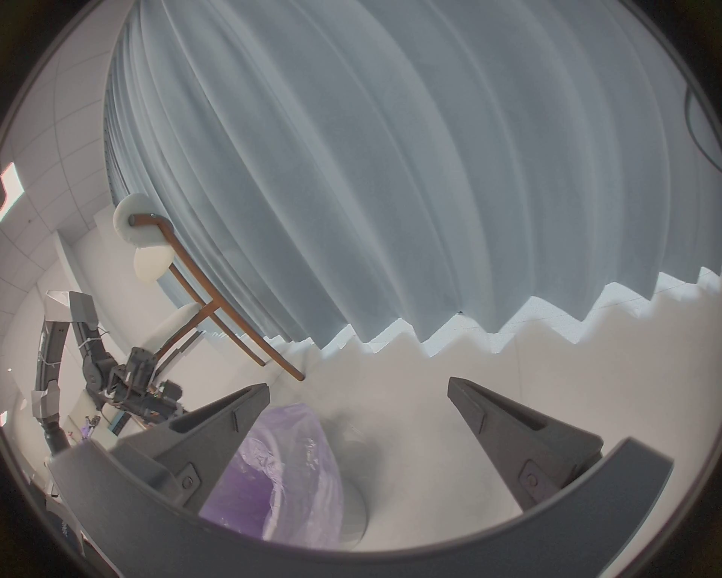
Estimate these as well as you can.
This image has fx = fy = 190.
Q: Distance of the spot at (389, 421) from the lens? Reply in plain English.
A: Roughly 0.374 metres from the viewpoint.
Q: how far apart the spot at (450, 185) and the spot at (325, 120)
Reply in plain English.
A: I get 0.240 metres.
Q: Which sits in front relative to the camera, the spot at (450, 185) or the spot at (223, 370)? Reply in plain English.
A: The spot at (450, 185), by the look of it.
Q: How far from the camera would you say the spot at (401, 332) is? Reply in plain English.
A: It's 0.591 metres away.
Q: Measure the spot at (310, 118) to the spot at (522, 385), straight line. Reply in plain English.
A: They're about 0.613 metres apart.
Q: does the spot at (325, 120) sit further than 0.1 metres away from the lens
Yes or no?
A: yes
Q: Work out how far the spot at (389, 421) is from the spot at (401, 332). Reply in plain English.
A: Somewhere around 0.276 metres.
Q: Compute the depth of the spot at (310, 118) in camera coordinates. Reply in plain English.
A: Estimated at 0.259 metres.
